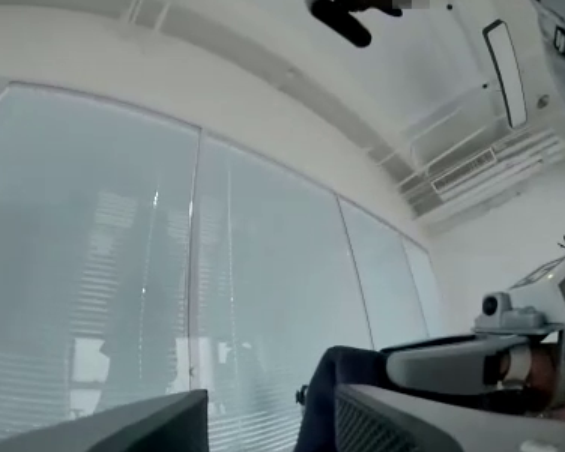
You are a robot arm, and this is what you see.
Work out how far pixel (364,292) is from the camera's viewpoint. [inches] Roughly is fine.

Pixel (364,292) has a depth from the camera of 59 inches.

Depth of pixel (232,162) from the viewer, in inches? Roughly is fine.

Looking through the camera, pixel (232,162) is about 50 inches away.

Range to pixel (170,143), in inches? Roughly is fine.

From where the picture was taken, pixel (170,143) is about 42 inches away.

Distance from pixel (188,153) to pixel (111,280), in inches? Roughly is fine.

The actual distance between pixel (111,280) and pixel (188,153) is close to 29 inches.

